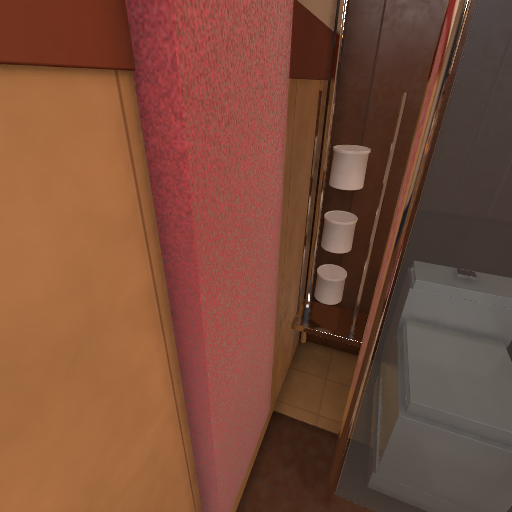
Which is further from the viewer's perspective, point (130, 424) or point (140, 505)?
point (140, 505)

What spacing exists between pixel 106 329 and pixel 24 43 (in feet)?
0.781

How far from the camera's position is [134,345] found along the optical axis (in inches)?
14.06

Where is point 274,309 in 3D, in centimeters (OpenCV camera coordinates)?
(4.7, 13.5, 77.8)

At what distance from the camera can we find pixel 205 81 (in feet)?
0.989

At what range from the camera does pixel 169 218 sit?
340 millimetres

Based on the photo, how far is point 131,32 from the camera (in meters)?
0.261

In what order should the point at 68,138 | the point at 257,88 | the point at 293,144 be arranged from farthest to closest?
the point at 293,144 → the point at 257,88 → the point at 68,138

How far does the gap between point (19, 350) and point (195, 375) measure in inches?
10.64

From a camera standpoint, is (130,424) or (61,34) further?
(130,424)

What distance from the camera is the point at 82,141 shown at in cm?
24.5

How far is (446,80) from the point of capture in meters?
0.424

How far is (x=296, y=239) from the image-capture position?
1120 mm

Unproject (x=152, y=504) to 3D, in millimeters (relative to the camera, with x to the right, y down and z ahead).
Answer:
(-159, 383, 474)

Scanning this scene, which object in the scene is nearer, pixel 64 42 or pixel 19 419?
pixel 64 42

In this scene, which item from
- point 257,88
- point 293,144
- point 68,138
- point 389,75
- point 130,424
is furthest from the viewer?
point 389,75

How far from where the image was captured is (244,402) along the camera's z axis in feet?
2.222

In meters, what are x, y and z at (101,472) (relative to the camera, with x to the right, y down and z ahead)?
(-0.174, 0.243, 0.345)

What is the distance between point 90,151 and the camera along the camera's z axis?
0.833ft

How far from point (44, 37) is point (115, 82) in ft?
0.217

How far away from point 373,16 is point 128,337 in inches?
46.62

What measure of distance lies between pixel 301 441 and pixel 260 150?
3.992 ft

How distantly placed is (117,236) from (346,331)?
121.9 cm
